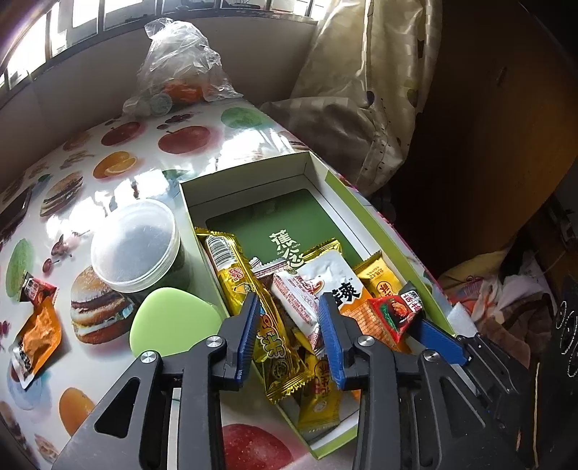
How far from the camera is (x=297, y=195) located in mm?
240

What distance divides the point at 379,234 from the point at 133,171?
30.3cm

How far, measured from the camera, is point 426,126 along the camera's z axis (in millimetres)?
548

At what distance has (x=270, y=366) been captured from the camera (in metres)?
0.111

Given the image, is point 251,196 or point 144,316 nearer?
point 144,316

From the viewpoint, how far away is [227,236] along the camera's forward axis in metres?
0.164

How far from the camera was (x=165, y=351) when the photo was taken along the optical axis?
0.087 metres

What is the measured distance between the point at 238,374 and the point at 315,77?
2.254 feet

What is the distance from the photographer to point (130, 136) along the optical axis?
277 millimetres

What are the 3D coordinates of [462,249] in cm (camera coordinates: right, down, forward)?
(68.0, 2.6, 66.8)

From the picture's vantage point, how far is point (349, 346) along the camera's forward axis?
0.077 metres

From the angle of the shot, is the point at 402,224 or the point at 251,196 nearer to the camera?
the point at 251,196

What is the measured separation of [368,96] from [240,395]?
0.592m

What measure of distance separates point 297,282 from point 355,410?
113mm

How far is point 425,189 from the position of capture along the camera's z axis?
714mm

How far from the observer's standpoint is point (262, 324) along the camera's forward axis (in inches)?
4.82

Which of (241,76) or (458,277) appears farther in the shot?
(458,277)

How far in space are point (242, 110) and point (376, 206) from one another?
50.6cm

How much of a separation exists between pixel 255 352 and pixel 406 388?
8.3 centimetres

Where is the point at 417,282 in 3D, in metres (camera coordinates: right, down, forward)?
(0.111, 0.034, 0.164)

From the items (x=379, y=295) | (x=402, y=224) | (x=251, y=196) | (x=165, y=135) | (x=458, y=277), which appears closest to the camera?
(x=379, y=295)

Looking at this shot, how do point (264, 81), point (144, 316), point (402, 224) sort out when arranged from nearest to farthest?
point (144, 316), point (264, 81), point (402, 224)

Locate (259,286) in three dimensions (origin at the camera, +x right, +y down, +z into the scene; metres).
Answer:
(-0.018, 0.028, 0.142)
